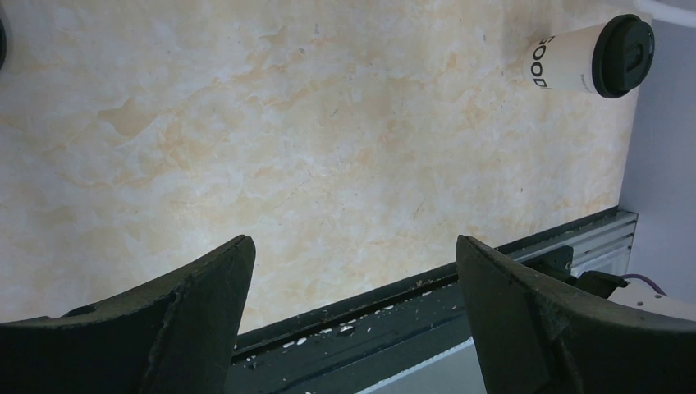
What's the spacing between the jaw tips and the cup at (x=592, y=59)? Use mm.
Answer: 394 millimetres
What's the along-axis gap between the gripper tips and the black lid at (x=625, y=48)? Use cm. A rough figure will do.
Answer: 28 centimetres
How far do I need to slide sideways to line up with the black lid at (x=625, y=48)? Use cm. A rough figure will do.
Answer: right: 29 centimetres
